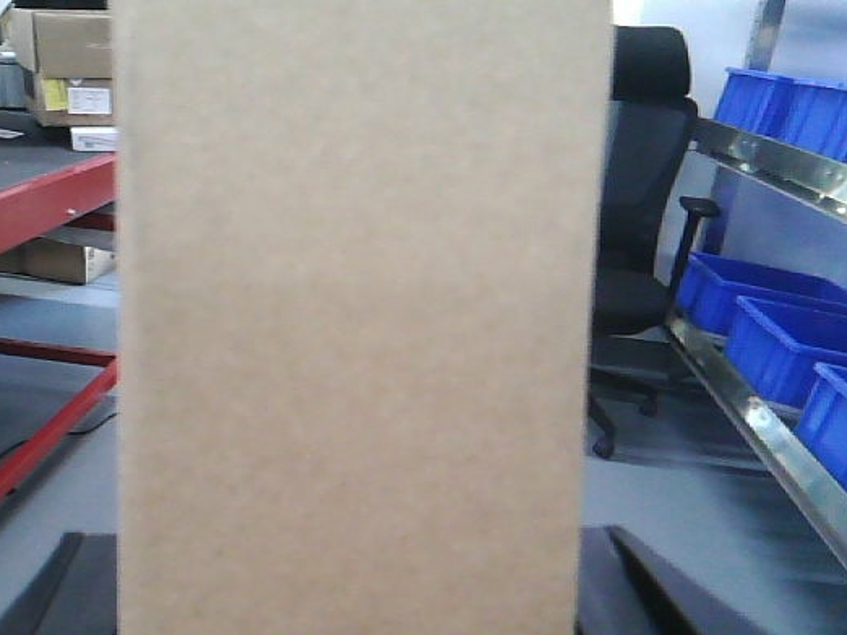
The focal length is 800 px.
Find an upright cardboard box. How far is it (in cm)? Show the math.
Pixel: (357, 390)
Edge pixels: (120, 389), (584, 389)
Size in pixels = 584 - 120 = 464 px
Actual size: about 4.6 cm
Depth = focal length * actual size / size in pixels = 800 * 4.6 / 464 = 7.9 cm
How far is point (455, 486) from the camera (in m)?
0.080
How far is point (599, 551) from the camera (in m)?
0.096
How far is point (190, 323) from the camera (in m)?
0.078
